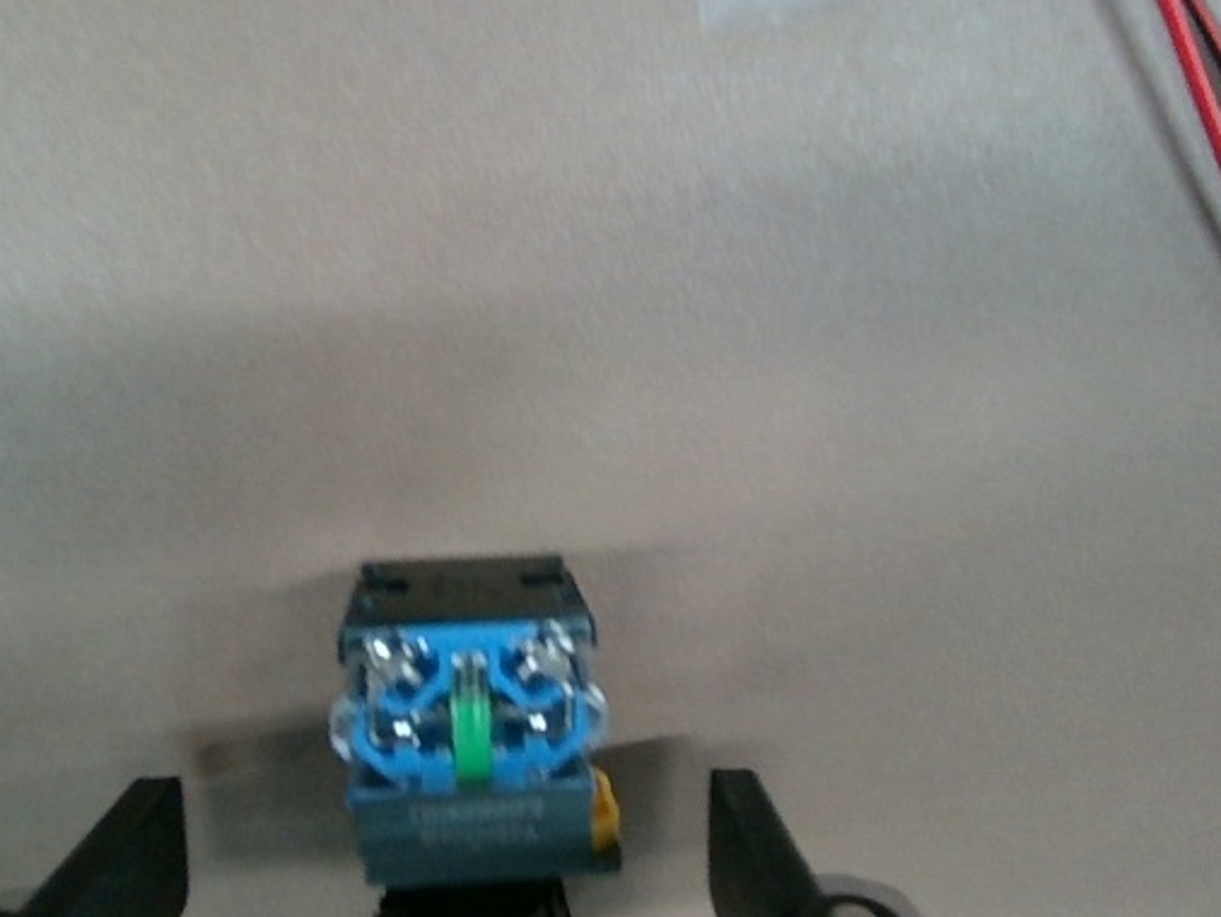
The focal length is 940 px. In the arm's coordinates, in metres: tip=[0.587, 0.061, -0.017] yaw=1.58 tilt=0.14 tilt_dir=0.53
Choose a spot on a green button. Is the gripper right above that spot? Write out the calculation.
Green button: pixel (466, 758)
Going straight down, the gripper lands at: (450, 798)
Error right in the image: about 0.002 m
Error up in the image: about 0.027 m
Image right, in the arm's axes = (cos(yaw), sin(yaw)) = (cos(1.58), sin(1.58)) = (-0.009, 1.000)
Image up, in the arm's axes = (-sin(yaw), cos(yaw)) = (-1.000, -0.009)
Move = error right * image right + error up * image up = 0.002 * (-0.009, 1.000) + 0.027 * (-1.000, -0.009) = (-0.027, 0.002) m
Target = tip + move = (0.587, 0.061) + (-0.027, 0.002) = (0.560, 0.063) m
Length of the move = sqrt((-0.027)^2 + 0.002^2) = 0.027 m
Lined up (within 0.02 m)? 0.027 >= 0.02, so no
